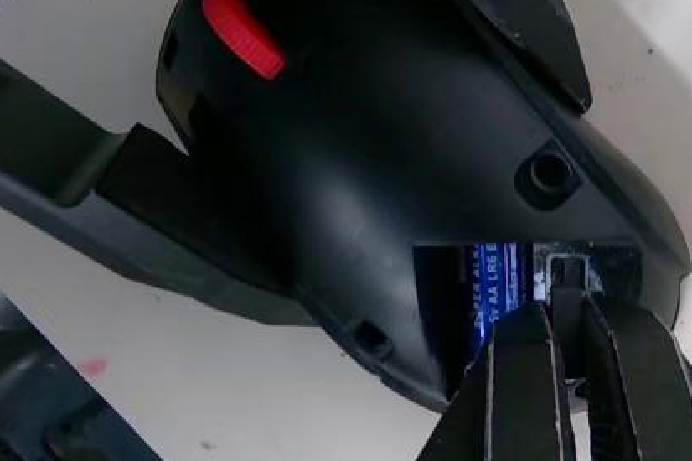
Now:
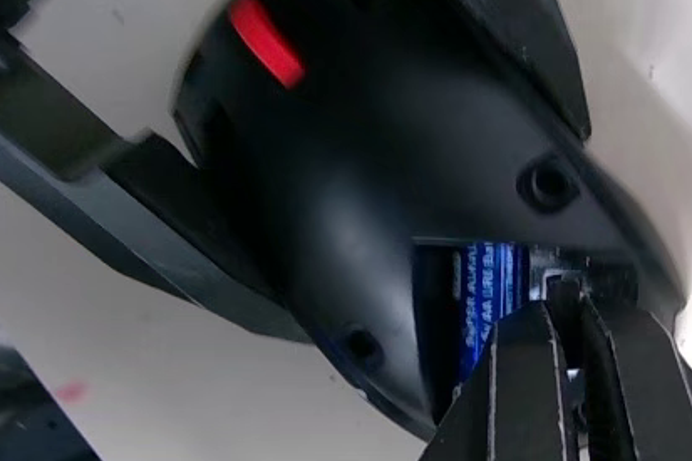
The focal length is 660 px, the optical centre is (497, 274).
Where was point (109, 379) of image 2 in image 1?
[128, 353]
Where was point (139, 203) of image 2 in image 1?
[135, 224]
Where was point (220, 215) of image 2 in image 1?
[217, 219]
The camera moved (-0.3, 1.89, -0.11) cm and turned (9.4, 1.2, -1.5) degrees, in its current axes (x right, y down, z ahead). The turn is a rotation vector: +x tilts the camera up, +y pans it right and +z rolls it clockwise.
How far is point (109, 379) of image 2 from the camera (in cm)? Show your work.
In image 1: (128, 353)
Lens distortion: small
Corrected for the turn = (128, 353) rotated by (-9.4, -1.2, 1.5) degrees = (93, 457)
Parallax in y = 457 − 379 = 78 px
Pixels from centre = 457 − 274 = 183 px
Depth = (focal length × move down − pixels from centre × move ahead) / parallax = (660 × 1.89 − 183 × (-0.11)) / 78 = (1247.4 − (-20.13)) / 78 = 1267.53 / 78 = 16.3 cm
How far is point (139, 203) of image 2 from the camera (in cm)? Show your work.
In image 1: (135, 224)
Lens distortion: small
Corrected for the turn = (135, 224) rotated by (-9.4, -1.2, 1.5) degrees = (117, 323)
Parallax in y = 323 − 203 = 120 px
Pixels from centre = 323 − 274 = 49 px
Depth = (focal length × move down − pixels from centre × move ahead) / parallax = (660 × 1.89 − 49 × (-0.11)) / 120 = (1247.4 − (-5.39)) / 120 = 1252.79 / 120 = 10.4 cm
